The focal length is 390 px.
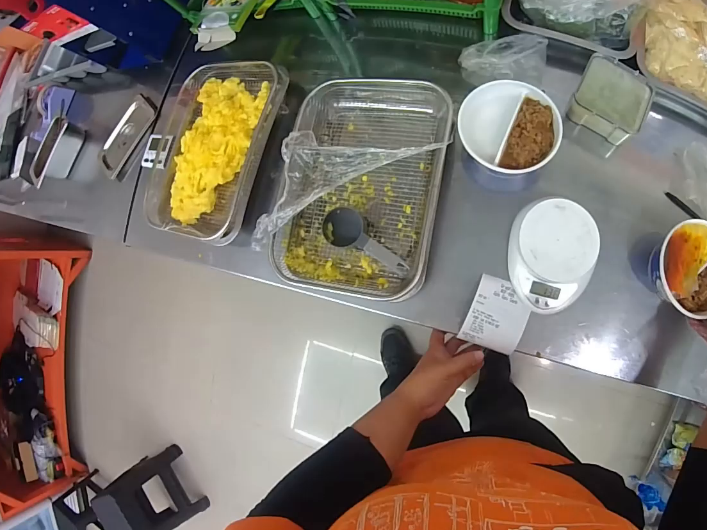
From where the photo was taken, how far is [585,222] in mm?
435

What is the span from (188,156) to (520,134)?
0.511 meters

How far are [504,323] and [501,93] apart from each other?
311mm

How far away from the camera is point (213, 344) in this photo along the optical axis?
1484 millimetres

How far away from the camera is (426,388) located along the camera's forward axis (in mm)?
479

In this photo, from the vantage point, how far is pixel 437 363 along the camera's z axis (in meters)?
0.498

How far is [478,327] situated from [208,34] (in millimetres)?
694

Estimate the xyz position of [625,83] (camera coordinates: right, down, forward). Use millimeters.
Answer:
(352, -273, 405)

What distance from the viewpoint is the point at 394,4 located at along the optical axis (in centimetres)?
51.7

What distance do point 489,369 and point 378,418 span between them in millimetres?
777

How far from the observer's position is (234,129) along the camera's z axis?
596 millimetres

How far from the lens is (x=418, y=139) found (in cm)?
53.3

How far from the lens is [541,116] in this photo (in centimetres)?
43.4

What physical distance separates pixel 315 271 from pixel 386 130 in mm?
227

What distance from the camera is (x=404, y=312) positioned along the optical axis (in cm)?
55.3

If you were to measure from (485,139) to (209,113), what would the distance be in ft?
1.462

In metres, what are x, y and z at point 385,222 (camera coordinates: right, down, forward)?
(0.044, -0.059, 0.544)

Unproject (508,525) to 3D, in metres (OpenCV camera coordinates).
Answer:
(0.108, 0.188, 0.222)
